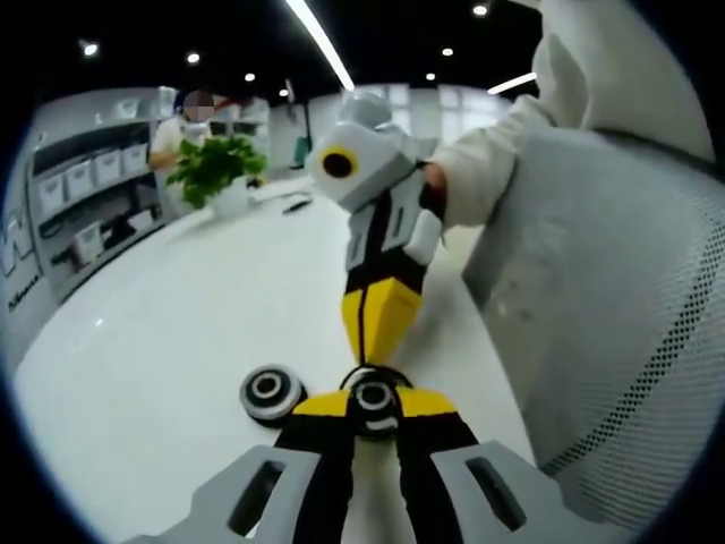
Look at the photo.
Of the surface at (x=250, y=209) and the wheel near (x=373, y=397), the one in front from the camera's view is the wheel near (x=373, y=397).
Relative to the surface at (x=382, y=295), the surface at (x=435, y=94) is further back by 360.8 centimetres.
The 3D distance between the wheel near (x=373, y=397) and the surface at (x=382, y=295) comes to 5.9 centimetres.
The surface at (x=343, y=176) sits 17.0 centimetres from the camera.
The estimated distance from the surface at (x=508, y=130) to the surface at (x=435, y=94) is 515.4 centimetres.
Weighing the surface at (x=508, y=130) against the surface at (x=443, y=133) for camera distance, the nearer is the surface at (x=508, y=130).
